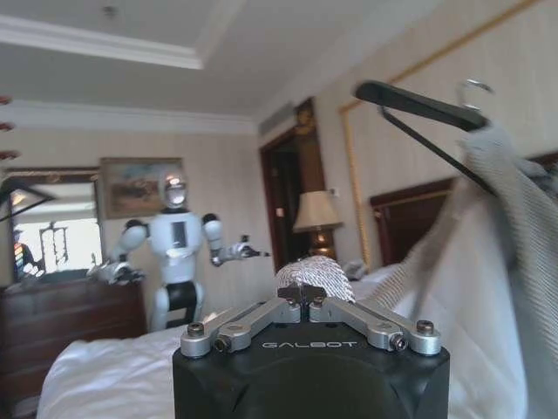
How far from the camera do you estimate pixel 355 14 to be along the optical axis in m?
2.52

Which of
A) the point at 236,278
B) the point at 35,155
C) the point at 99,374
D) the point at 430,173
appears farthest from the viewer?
the point at 236,278

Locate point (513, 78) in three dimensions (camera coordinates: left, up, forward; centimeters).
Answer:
(-124.1, 72.2, 182.0)

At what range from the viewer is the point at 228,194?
4008mm

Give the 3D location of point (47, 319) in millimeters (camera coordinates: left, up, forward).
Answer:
(1785, -805, 2594)

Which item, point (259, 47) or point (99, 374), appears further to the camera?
point (259, 47)

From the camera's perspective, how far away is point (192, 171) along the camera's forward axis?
3.83 meters

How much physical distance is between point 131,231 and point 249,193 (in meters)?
2.44

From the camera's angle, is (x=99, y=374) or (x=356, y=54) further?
(x=356, y=54)

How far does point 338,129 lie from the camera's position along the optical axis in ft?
9.87

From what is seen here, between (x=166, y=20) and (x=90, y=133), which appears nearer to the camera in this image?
(x=166, y=20)

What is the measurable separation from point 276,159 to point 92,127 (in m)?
2.00

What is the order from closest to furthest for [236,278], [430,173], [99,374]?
1. [99,374]
2. [430,173]
3. [236,278]

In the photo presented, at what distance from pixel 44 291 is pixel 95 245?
65.8 centimetres

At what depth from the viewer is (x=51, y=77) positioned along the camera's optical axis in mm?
2734

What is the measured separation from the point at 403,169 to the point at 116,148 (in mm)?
2737

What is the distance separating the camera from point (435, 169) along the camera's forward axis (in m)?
2.24

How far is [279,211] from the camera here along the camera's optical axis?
416.0 centimetres

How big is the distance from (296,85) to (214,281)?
7.335 feet

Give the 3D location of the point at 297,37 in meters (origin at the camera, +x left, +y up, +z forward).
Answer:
(-0.129, 1.400, 2.702)

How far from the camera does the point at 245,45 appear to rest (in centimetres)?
272.0

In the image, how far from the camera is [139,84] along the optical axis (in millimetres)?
3062

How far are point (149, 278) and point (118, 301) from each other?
581mm
